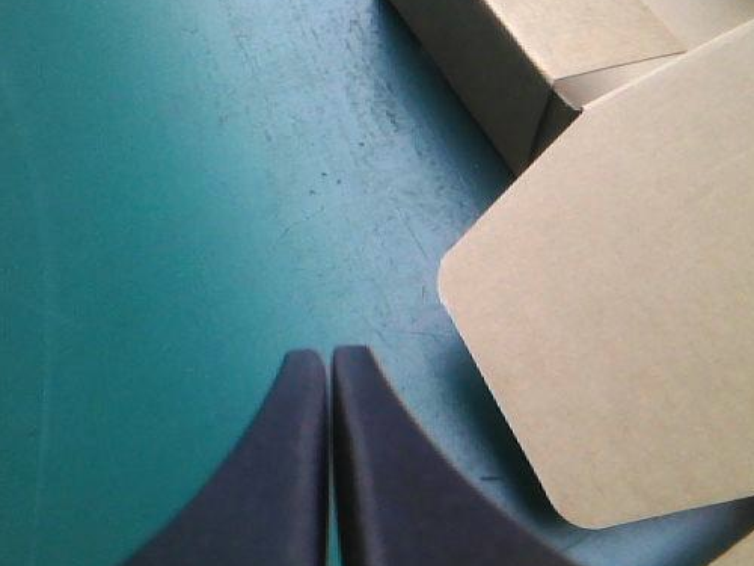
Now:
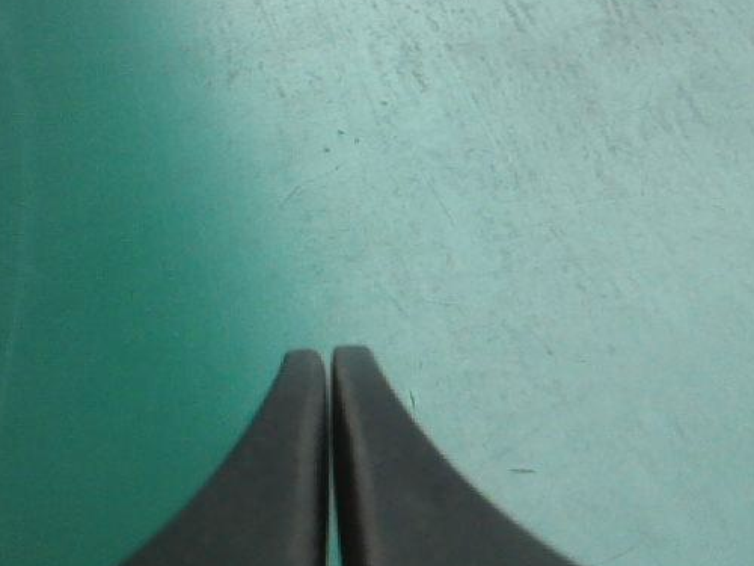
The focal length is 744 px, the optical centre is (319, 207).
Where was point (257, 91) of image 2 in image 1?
[245, 136]
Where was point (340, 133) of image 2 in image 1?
[323, 175]
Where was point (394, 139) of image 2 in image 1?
[371, 179]
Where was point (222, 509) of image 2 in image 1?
on the gripper
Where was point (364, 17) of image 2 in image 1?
[339, 58]
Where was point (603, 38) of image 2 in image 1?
hidden
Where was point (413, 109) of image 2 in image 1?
[388, 149]
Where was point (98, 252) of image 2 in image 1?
[115, 298]
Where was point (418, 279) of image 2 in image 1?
[397, 312]
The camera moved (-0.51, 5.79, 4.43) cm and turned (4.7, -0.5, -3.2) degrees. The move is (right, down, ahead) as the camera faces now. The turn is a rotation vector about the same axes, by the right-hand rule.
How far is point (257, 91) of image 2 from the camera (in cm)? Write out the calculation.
Match in image 1: (245, 136)
Lens distortion: small
Corrected for the turn = (245, 136) rotated by (-4.7, 0.5, 3.2) degrees = (254, 193)
Shift in y = 193 − 91 = 102 px
Pixels from centre = 193 − 207 = -14 px
Depth = (focal length × move down − pixels from centre × move ahead) / shift = (744 × 5.79 − (-14) × 4.43) / 102 = (4307.76 − (-62.02)) / 102 = 4369.78 / 102 = 42.8 cm
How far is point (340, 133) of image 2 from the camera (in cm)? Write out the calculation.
Match in image 1: (323, 175)
Lens distortion: small
Corrected for the turn = (323, 175) rotated by (-4.7, 0.5, 3.2) degrees = (330, 236)
Shift in y = 236 − 133 = 103 px
Pixels from centre = 236 − 207 = 29 px
Depth = (focal length × move down − pixels from centre × move ahead) / shift = (744 × 5.79 − 29 × 4.43) / 103 = (4307.76 − 128.47) / 103 = 4179.29 / 103 = 40.6 cm
